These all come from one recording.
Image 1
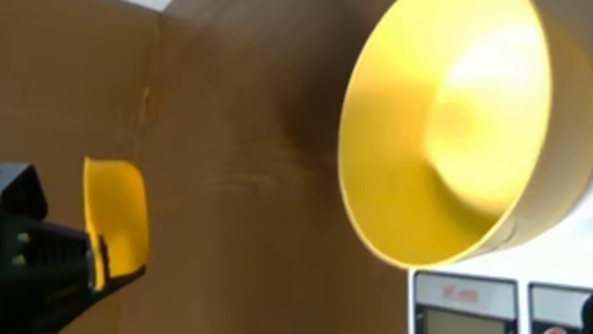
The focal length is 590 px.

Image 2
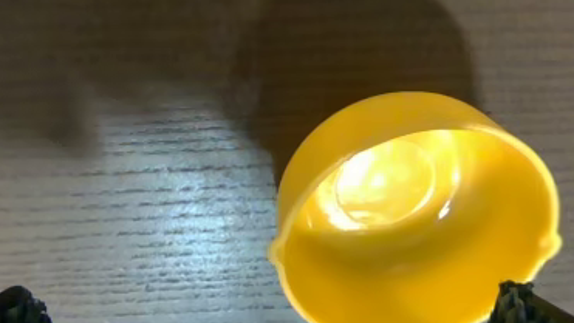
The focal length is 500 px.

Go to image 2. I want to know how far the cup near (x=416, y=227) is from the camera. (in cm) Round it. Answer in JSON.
{"result_cm": 15}
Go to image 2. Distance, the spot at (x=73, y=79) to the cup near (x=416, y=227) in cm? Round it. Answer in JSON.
{"result_cm": 10}
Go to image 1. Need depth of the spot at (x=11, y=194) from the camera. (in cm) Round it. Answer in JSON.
{"result_cm": 35}
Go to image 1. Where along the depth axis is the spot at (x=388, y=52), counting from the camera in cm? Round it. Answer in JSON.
{"result_cm": 26}
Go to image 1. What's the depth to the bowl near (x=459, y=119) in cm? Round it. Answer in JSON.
{"result_cm": 27}
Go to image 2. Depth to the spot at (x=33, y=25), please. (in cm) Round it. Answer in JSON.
{"result_cm": 12}
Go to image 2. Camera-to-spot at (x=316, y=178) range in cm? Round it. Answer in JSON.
{"result_cm": 10}
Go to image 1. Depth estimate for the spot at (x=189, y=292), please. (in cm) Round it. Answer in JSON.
{"result_cm": 66}
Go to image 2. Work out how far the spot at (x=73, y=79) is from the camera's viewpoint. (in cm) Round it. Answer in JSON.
{"result_cm": 12}
